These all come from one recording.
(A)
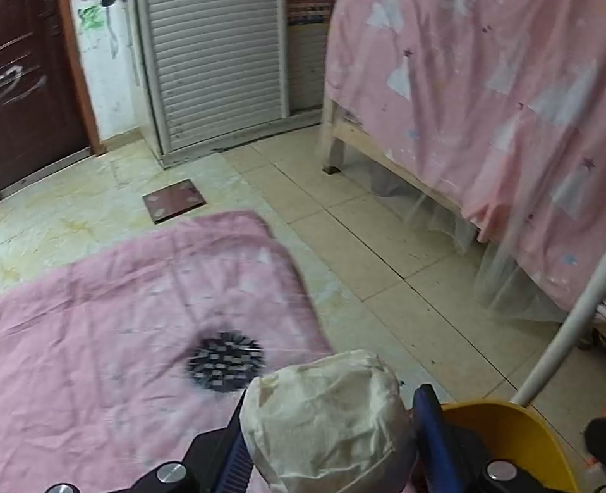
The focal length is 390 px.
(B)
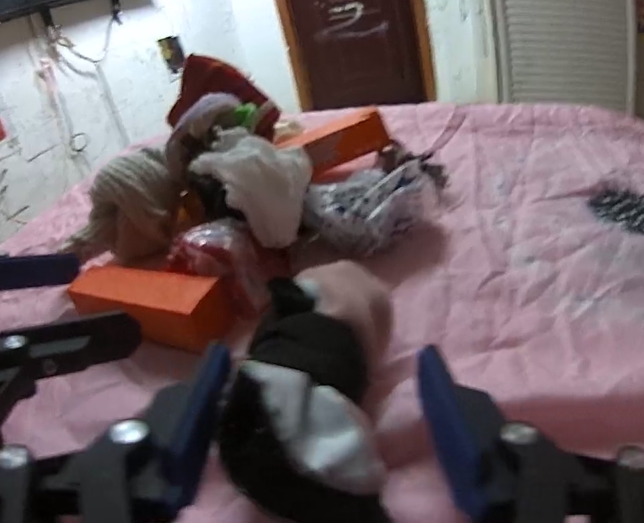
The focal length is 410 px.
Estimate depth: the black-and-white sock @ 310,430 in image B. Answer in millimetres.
Roughly 90mm from the viewpoint.

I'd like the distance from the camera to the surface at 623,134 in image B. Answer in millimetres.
Approximately 237mm.

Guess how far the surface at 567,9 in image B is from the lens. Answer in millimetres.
About 1336mm from the camera.

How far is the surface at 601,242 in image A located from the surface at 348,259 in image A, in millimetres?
Roughly 848mm.

